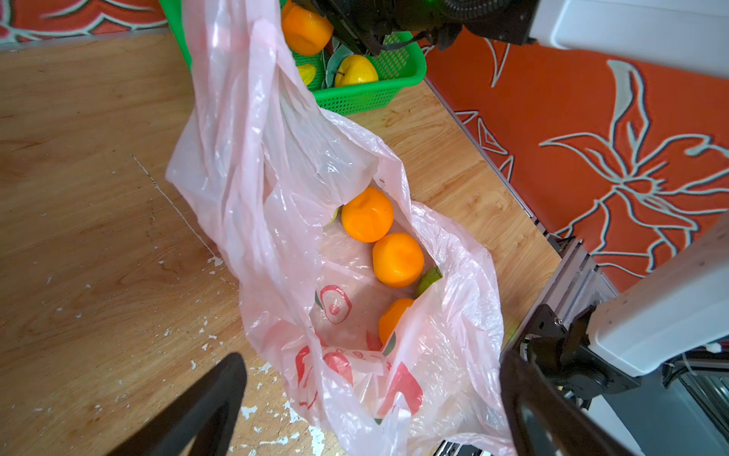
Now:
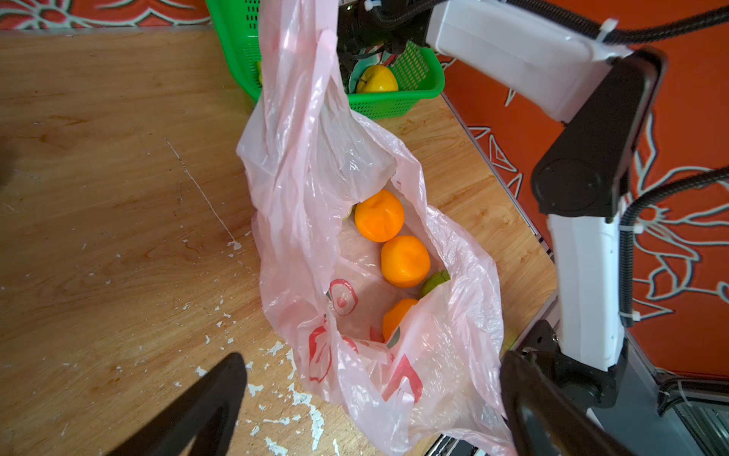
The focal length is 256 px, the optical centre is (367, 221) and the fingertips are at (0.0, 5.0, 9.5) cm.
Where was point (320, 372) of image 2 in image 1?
[308, 398]
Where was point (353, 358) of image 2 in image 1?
[340, 384]
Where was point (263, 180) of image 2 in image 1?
[207, 207]
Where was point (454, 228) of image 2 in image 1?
[443, 224]
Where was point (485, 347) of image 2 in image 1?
[483, 347]
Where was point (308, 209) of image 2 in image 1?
[278, 226]
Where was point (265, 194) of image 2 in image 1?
[214, 221]
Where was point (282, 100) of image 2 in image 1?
[218, 110]
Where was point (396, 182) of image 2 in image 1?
[379, 181]
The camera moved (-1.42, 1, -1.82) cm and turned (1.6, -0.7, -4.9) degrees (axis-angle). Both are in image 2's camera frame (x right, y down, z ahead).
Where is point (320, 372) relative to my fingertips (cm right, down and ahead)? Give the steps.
In image 1: (308, 398)
Lens distortion: small
With the camera's turn undone = (308, 398) rotated by (-1.6, 0.7, 4.9) degrees = (295, 402)
Parallax in y = 402 - 372 = 30 px
Pixels from centre = 402 - 221 = 181 px
Depth = (focal length * move down - pixels from centre * move ahead) / parallax = (256 * 1 - 181 * (-1.82)) / 30 = (256 - (-329.42)) / 30 = 585.42 / 30 = 19.5 cm
Right of the camera ~ -3.6 cm
Down from the camera ~ 10.8 cm
Offset = (right, down, depth) - fingertips = (-3.6, 10.8, 19.5) - (0.0, 5.0, 9.5) = (-3.6, 5.8, 10.0) cm
Is that point where the fingertips would close? no
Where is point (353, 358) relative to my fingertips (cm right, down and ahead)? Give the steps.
In image 1: (340, 384)
Lens distortion: small
With the camera's turn undone = (340, 384) rotated by (-1.6, 0.7, 4.9) degrees = (328, 391)
Parallax in y = 391 - 358 = 33 px
Pixels from centre = 391 - 221 = 170 px
Depth = (focal length * move down - pixels from centre * move ahead) / parallax = (256 * 1 - 170 * (-1.82)) / 33 = (256 - (-309.4)) / 33 = 565.4 / 33 = 17.1 cm
Right of the camera ~ -0.9 cm
Down from the camera ~ 8.6 cm
Offset = (right, down, depth) - fingertips = (-0.9, 8.6, 17.1) - (0.0, 5.0, 9.5) = (-0.9, 3.6, 7.6) cm
Is that point where the fingertips would close? no
